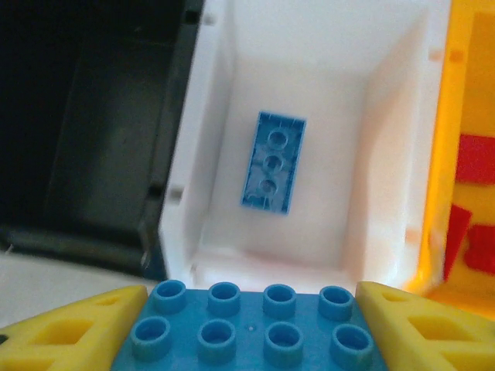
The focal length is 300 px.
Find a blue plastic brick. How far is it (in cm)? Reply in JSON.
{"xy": [220, 328], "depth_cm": 6.9}
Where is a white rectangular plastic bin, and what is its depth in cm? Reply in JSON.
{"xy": [353, 67], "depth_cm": 21.5}
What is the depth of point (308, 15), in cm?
17.3
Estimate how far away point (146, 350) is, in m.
0.064
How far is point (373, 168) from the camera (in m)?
0.189
